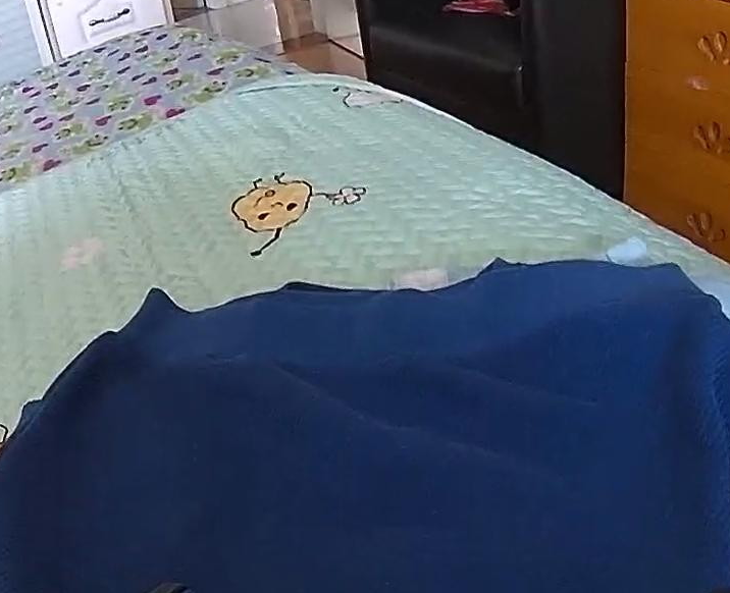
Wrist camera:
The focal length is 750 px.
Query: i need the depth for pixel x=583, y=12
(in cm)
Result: Around 117.4 centimetres.
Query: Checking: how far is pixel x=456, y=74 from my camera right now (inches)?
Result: Close to 56.5 inches.
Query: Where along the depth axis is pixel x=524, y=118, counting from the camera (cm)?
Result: It's about 129.3 centimetres away.
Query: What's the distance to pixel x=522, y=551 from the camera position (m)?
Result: Depth: 0.268 metres.
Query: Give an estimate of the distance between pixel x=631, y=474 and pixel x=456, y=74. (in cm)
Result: About 125.3 centimetres, straight-line.
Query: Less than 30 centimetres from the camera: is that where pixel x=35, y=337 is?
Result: no
